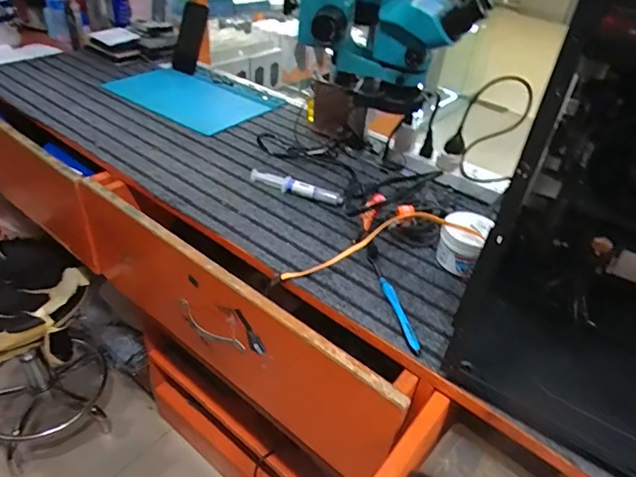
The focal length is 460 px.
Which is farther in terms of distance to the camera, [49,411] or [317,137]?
[49,411]

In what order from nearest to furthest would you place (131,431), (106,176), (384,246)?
(384,246), (106,176), (131,431)

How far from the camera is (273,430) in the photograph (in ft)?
3.39

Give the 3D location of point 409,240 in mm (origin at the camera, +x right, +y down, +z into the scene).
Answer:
(134, 2, 678)

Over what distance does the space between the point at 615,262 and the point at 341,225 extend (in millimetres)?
364

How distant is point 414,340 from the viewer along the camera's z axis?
52.4 cm

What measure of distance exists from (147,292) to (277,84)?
102.9 centimetres

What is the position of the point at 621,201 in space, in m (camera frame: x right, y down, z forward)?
(0.296, -0.036, 0.449)

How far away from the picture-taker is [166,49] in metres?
1.39

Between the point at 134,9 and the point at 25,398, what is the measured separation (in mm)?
1243

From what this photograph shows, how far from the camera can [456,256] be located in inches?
24.52

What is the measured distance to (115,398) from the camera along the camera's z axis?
4.284 ft

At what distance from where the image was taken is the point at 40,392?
3.907 ft

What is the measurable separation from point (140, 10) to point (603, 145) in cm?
156.7

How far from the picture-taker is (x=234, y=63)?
1.52 m

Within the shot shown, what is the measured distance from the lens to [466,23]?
67.2 centimetres

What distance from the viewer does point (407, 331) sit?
0.53 meters

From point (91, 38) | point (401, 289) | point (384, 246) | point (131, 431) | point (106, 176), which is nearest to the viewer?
point (401, 289)

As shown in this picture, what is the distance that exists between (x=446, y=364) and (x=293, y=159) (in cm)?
52.6

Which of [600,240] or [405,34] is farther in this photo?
[405,34]

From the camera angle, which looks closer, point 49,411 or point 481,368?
point 481,368

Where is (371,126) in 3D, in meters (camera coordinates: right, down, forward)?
(0.108, -0.225, 0.928)

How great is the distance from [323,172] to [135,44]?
817 mm
